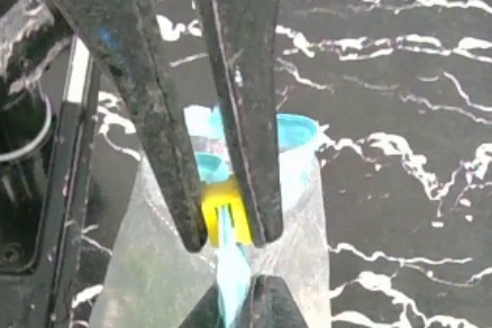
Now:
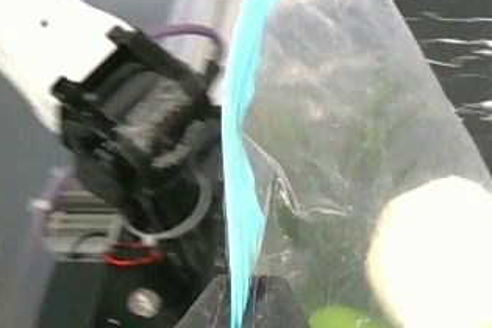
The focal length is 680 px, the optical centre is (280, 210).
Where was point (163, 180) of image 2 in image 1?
[9, 101]
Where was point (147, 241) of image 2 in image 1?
out of view
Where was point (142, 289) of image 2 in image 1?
out of view
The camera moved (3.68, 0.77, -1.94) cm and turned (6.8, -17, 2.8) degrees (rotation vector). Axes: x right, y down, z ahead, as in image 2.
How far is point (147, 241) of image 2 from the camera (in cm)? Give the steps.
In image 1: out of view, so can't triangulate
Depth ≈ 46.1 cm
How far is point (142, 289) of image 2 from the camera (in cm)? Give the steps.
In image 1: out of view, so can't triangulate
Depth ≈ 45.6 cm
